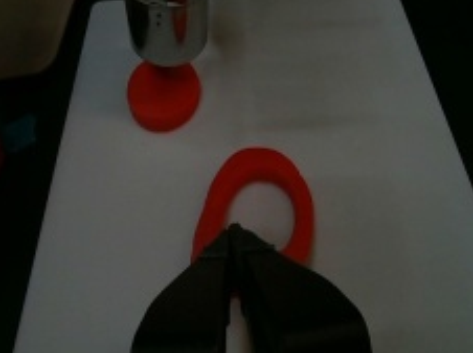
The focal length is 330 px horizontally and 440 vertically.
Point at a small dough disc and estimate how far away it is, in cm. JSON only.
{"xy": [166, 97], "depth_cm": 22.6}
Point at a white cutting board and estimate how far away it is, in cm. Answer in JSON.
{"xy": [386, 151], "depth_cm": 21.0}
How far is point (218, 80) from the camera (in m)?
0.24
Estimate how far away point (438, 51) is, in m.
0.24
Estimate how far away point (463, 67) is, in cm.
23.7
